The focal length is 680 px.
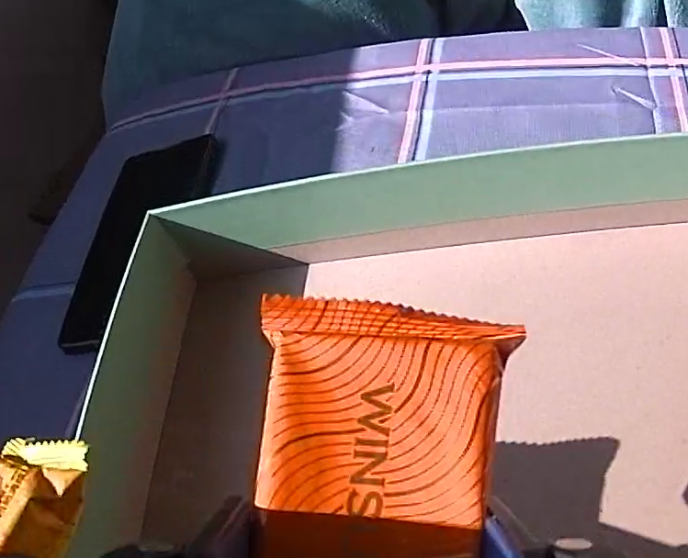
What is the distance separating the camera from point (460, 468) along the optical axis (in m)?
0.12

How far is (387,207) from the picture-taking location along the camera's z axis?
1.066 feet

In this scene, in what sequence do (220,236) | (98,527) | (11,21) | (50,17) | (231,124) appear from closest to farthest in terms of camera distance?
1. (98,527)
2. (220,236)
3. (231,124)
4. (11,21)
5. (50,17)

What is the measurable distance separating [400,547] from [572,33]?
1.301ft

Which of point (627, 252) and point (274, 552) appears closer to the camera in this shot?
point (274, 552)

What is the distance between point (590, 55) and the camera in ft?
1.32

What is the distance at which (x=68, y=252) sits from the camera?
447 millimetres

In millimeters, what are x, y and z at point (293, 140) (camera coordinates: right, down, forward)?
(-32, -89, 434)

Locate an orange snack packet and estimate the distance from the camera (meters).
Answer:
(381, 423), 0.128 meters

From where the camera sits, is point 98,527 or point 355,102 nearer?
point 98,527

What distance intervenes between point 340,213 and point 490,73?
0.532 feet

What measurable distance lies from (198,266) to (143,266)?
4.1 centimetres

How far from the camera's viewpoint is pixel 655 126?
0.35m

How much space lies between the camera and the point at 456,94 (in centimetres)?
41.4

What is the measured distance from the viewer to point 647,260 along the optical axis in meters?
0.30

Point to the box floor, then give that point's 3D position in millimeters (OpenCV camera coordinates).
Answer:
(657, 313), at (139, 13, 283)

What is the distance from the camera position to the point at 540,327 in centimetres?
29.7

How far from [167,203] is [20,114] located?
33.08 inches

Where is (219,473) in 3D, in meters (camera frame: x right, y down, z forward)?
(-0.057, 0.087, 0.299)
